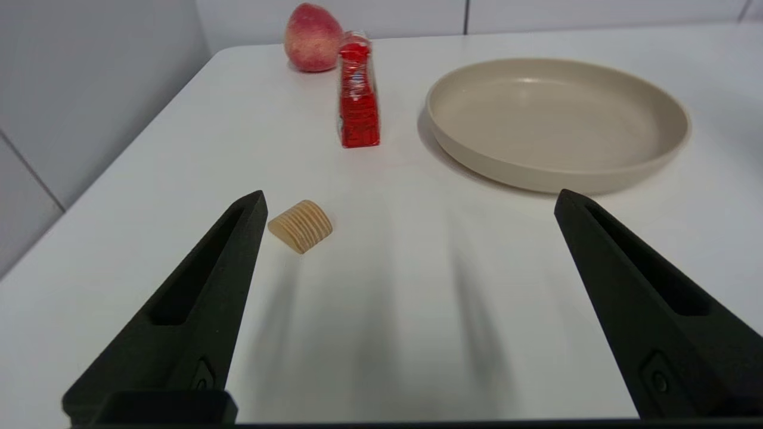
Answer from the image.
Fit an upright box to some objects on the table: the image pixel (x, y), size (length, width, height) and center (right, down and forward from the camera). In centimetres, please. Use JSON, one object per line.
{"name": "ridged wooden block", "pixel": [303, 225], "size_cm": [3.2, 3.1, 1.6], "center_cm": [-5.5, 0.8, 26.4]}

